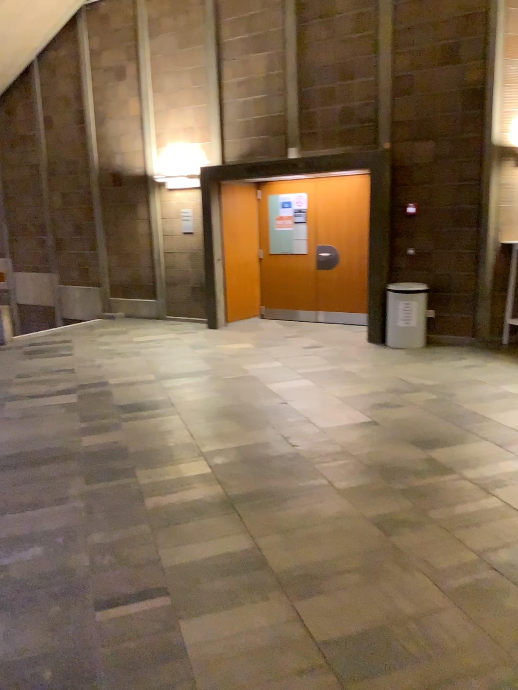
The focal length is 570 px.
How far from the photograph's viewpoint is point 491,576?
2428 mm

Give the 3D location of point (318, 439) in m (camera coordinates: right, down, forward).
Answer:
(0.42, 0.71, 3.97)

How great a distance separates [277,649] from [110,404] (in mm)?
3097

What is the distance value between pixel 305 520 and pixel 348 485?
1.53 feet

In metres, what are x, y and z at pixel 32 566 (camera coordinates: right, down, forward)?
(-1.02, 1.04, 2.60)

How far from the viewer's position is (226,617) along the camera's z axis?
2.22m

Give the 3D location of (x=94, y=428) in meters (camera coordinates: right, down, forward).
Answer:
(-1.22, 0.68, 4.27)

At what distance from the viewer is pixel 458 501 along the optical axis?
10.0 feet

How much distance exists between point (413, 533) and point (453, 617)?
1.93ft

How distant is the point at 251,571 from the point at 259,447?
4.54ft

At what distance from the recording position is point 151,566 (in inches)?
101

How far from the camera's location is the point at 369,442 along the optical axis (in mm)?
3896

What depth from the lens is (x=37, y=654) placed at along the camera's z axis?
2.06 m

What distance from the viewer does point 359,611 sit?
2227 mm

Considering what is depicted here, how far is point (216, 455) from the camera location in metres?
3.74

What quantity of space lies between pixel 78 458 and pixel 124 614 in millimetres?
1666

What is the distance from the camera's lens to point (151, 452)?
3.81 metres
